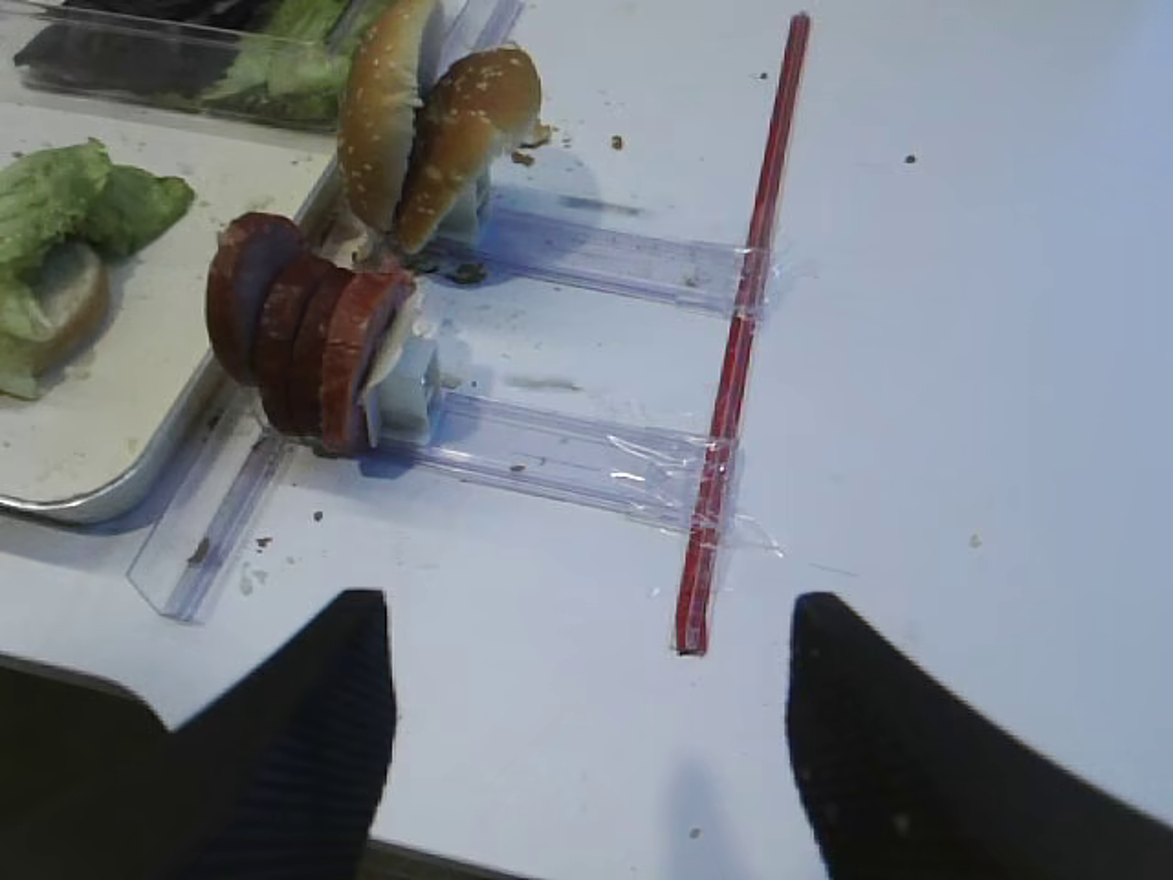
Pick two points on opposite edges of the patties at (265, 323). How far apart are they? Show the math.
True span ≈ 5.5 cm
Opposite edges: (205, 303), (374, 359)
Span in pixels = √((374 − 205)² + (359 − 303)²) = 178 px
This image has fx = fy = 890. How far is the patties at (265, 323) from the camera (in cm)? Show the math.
Depth = focal length × true span / span in pixels = 890 × 5.5 / 178 = 27.5 cm
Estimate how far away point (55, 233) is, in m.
0.352
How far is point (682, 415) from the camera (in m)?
0.357
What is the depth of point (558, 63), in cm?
49.6
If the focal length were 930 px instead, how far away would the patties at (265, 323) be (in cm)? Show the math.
Depth = focal length × true span / span in pixels = 930 × 5.5 / 178 = 28.7 cm
